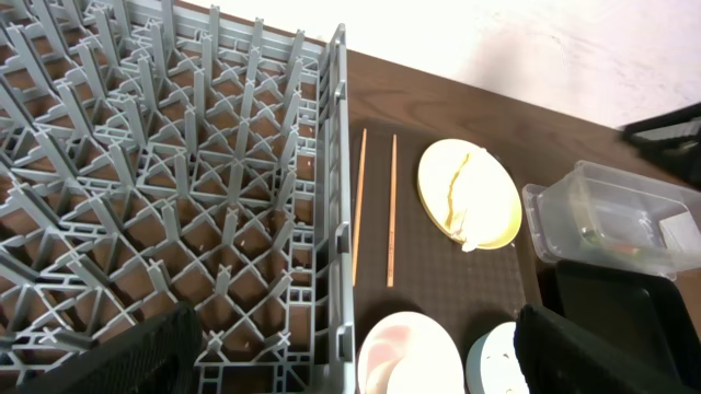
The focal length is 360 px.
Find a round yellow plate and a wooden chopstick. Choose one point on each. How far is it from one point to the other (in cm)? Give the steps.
Round yellow plate: at (493, 208), depth ≈ 56.1 cm
Wooden chopstick: at (362, 170), depth ≈ 50.2 cm
Difference across the image ≈ 21.6 cm
Depth difference = 56.1 − 50.2 = 5.9 cm
Total distance = √(difference across the image² + depth difference²) = √(21.6² + 5.9²) = 22.4 cm
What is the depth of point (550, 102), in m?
0.74
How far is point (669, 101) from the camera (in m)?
0.74
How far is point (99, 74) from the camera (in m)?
0.38
